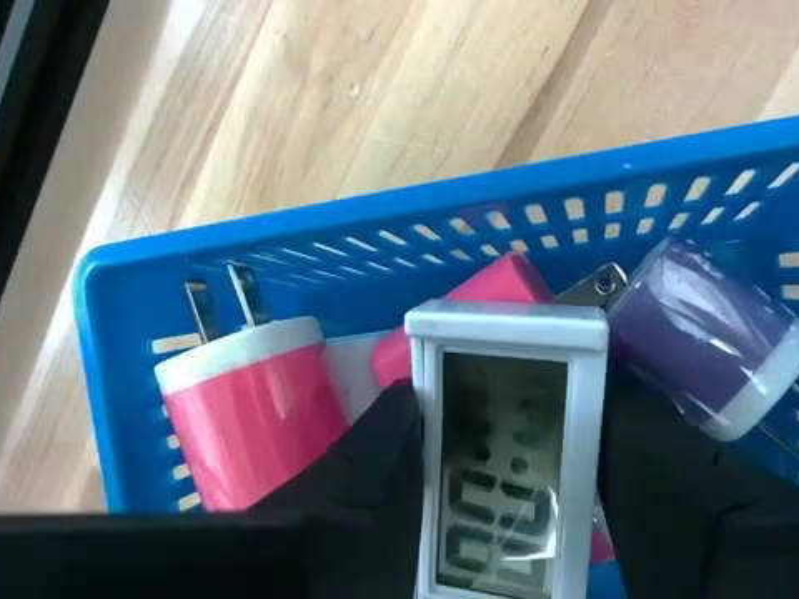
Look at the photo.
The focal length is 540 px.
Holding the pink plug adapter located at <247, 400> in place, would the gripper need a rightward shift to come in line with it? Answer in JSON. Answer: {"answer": false}
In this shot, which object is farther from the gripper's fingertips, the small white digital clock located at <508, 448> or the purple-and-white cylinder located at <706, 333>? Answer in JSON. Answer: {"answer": "purple-and-white cylinder"}
